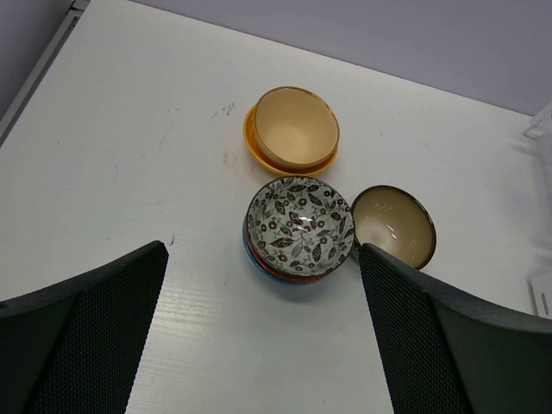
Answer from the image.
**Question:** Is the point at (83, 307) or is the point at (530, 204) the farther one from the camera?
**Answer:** point at (530, 204)

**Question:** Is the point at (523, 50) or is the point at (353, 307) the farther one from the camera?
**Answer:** point at (523, 50)

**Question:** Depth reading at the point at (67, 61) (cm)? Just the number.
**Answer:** 46.5

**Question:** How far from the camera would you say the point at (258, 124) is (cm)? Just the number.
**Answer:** 40.9

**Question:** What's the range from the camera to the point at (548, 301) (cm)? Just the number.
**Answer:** 44.2

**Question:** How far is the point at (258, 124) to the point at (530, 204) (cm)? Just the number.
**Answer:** 46.3

